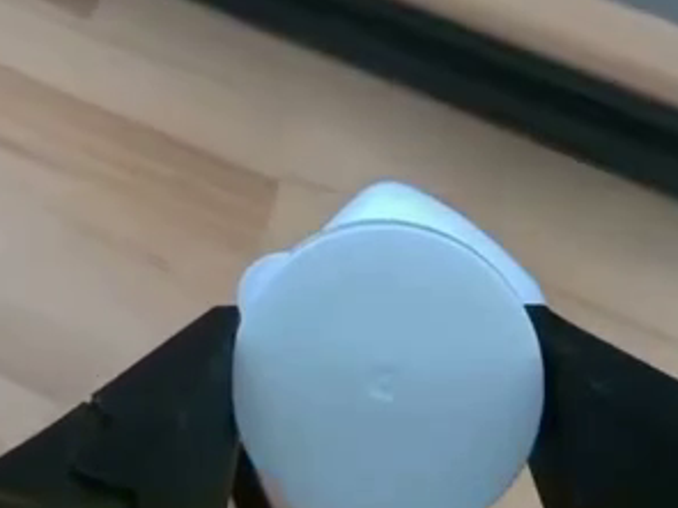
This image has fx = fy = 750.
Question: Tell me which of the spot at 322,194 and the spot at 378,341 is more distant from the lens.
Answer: the spot at 322,194

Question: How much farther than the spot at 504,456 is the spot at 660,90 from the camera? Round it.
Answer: 9 cm

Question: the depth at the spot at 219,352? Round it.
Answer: 9 cm

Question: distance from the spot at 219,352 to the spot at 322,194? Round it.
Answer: 13 cm

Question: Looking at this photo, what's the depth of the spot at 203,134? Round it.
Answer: 22 cm

